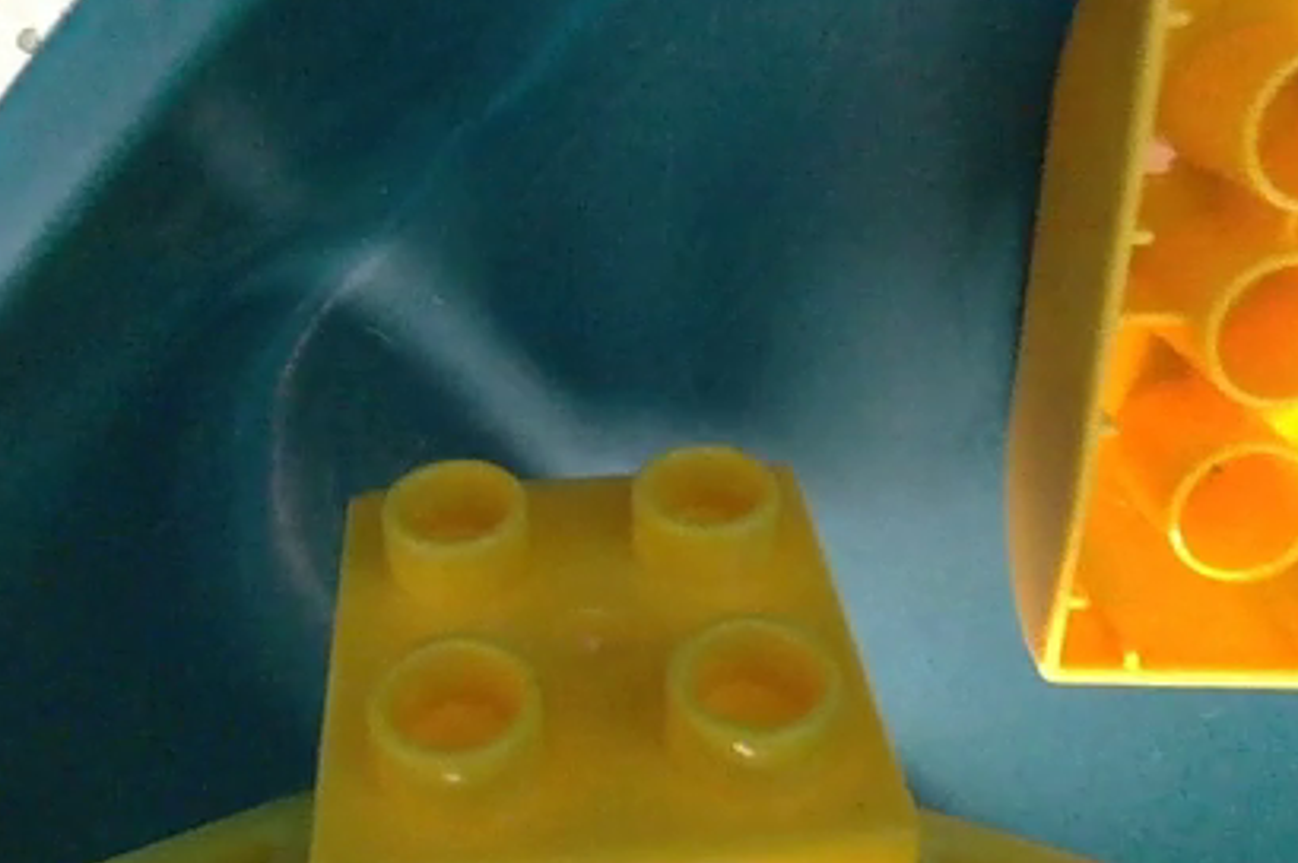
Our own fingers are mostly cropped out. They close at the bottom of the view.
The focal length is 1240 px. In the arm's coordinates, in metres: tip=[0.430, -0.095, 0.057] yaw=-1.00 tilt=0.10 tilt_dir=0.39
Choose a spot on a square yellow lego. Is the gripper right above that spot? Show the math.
Square yellow lego: pixel (607, 699)
Where the gripper would land: (606, 861)
Offset right in the picture ≈ 0.000 m
Offset up in the picture ≈ 0.022 m
Picture right, in the arm's axes = (cos(yaw), sin(yaw)) = (cos(-1.00), sin(-1.00)) = (0.540, -0.841)
Picture up, in the arm's axes = (-sin(yaw), cos(yaw)) = (0.841, 0.540)
Move = offset right × picture right + offset up × picture up = 0.000 × (0.540, -0.841) + 0.022 × (0.841, 0.540) = (0.019, 0.012) m
Goal = tip + move = (0.430, -0.095) + (0.019, 0.012) = (0.449, -0.083) m
Distance to move = √(0.019² + 0.012²) = 0.022 m
Lined up (within 0.02 m)? 0.022 ≥ 0.02, so no
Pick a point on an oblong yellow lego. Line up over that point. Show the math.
Oblong yellow lego: pixel (1274, 299)
Where the gripper would land: (606, 861)
Offset right in the picture ≈ 0.054 m
Offset up in the picture ≈ 0.038 m
Picture right, in the arm's axes = (cos(yaw), sin(yaw)) = (cos(-1.00), sin(-1.00)) = (0.540, -0.841)
Picture up, in the arm's axes = (-sin(yaw), cos(yaw)) = (0.841, 0.540)
Move = offset right × picture right + offset up × picture up = 0.054 × (0.540, -0.841) + 0.038 × (0.841, 0.540) = (0.061, -0.025) m
Goal = tip + move = (0.430, -0.095) + (0.061, -0.025) = (0.491, -0.120) m
Distance to move = √(0.061² + (-0.025)²) = 0.066 m
Lined up before the move (within 0.02 m)? 0.066 ≥ 0.02, so no
